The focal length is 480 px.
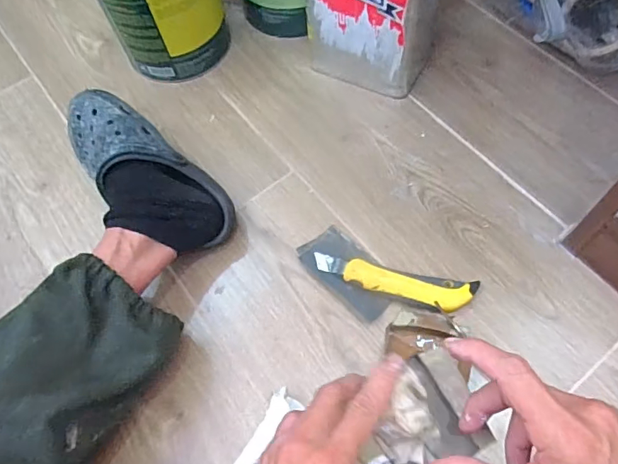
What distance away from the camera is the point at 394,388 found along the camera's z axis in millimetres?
326

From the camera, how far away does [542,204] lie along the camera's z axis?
0.596 metres

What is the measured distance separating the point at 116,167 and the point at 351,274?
0.286 m

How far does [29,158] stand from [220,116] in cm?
26.7

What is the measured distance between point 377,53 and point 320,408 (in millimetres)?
467

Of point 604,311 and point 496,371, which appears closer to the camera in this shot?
point 496,371

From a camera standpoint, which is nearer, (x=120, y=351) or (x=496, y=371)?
(x=496, y=371)

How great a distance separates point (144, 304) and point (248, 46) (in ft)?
1.501

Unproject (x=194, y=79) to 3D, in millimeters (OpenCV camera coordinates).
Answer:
(-170, -228, 728)

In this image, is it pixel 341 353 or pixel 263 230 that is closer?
pixel 341 353

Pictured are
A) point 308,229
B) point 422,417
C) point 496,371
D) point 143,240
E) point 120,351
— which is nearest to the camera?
point 496,371

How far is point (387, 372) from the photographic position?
321 millimetres

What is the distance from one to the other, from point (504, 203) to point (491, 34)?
0.304m

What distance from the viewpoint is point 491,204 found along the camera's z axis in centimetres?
60.0

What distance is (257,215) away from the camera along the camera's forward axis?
2.015 ft

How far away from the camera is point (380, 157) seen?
0.637 metres

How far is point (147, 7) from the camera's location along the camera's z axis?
2.005 ft

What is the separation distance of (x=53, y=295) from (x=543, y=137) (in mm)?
616

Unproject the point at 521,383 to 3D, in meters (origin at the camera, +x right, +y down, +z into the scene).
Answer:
(0.114, 0.082, 0.258)

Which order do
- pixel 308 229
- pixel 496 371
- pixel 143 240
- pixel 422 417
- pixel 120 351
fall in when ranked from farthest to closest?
1. pixel 308 229
2. pixel 143 240
3. pixel 120 351
4. pixel 422 417
5. pixel 496 371

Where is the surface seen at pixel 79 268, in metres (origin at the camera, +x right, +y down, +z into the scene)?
(-0.223, 0.035, 0.475)

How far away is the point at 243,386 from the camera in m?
0.526

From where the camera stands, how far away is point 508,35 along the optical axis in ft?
2.390
